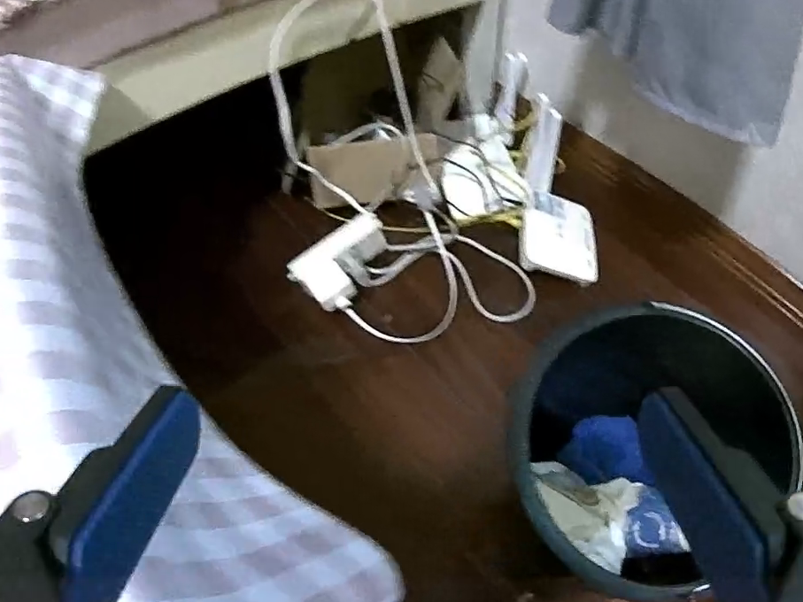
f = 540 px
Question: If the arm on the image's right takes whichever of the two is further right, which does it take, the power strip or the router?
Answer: the router

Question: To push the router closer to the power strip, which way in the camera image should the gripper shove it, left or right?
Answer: left

